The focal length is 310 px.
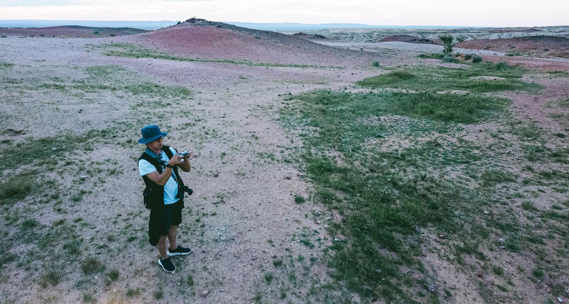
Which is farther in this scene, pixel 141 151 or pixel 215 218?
pixel 141 151

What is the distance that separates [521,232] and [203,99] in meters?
13.3

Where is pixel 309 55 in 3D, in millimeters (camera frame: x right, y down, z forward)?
(3121, -11850, 38344)

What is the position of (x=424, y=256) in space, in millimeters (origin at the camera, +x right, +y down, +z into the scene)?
(2373, 1769, 5312)

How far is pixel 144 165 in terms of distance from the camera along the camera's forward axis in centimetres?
391

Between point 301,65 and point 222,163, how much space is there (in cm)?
2359

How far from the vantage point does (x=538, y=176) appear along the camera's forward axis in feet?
26.6

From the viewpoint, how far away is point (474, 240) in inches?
225

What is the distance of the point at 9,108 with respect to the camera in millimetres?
11406

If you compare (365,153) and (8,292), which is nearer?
(8,292)

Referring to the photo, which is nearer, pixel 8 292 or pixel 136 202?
pixel 8 292

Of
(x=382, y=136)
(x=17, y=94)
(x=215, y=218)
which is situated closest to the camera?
(x=215, y=218)

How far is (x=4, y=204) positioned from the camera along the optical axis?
6.14 metres

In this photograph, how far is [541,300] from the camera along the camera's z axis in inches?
177

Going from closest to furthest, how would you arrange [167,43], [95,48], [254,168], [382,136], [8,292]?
[8,292], [254,168], [382,136], [95,48], [167,43]

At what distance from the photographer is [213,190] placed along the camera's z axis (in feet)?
23.6

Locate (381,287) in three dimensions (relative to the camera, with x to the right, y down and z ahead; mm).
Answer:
(1440, 1998, 4625)

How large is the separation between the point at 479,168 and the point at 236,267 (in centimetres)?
726

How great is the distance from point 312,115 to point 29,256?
1018 cm

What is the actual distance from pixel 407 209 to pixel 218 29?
4359 cm

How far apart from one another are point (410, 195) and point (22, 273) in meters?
7.26

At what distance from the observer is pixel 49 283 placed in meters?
4.41

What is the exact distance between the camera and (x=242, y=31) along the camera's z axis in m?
46.2
